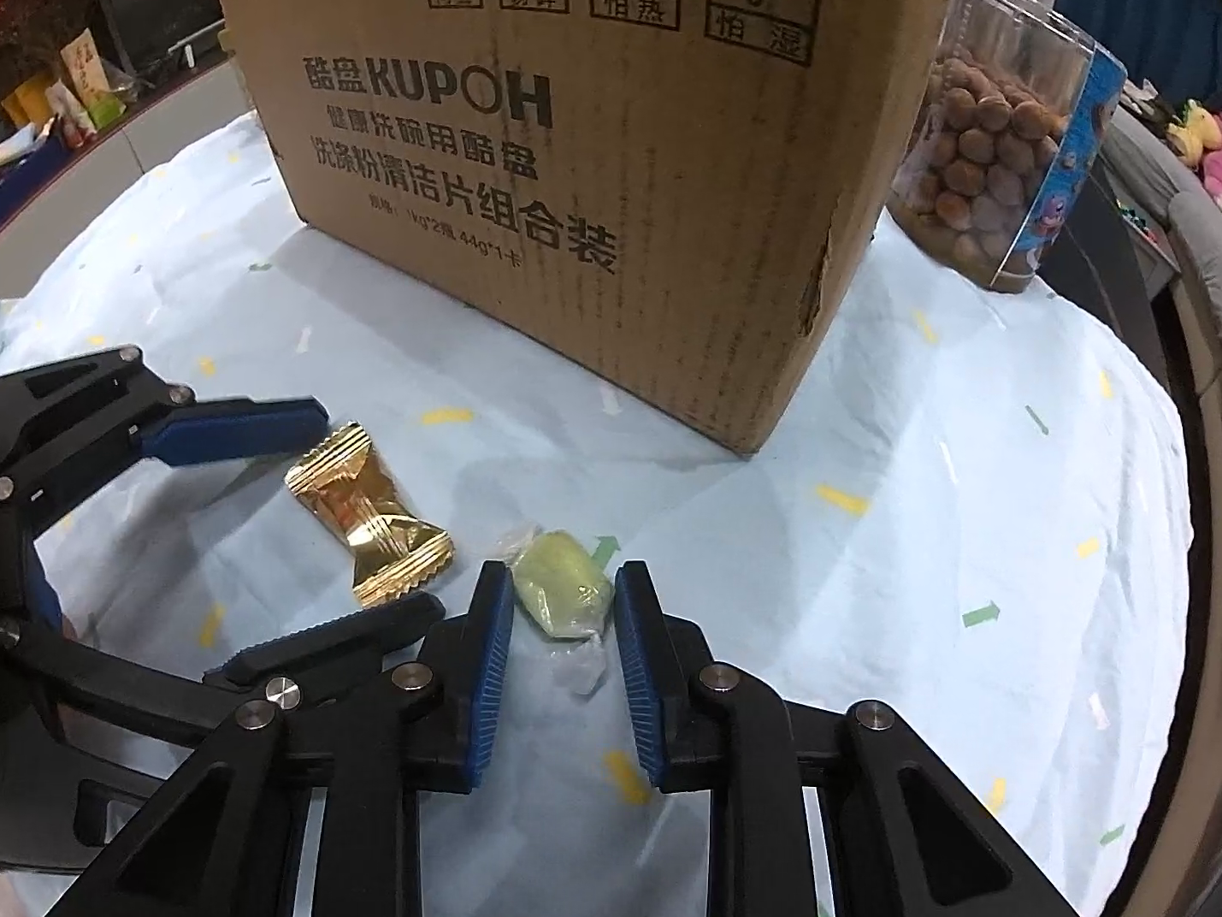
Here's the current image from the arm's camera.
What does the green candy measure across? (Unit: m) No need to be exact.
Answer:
0.03 meters
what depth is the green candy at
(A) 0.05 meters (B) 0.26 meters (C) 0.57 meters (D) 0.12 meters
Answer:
D
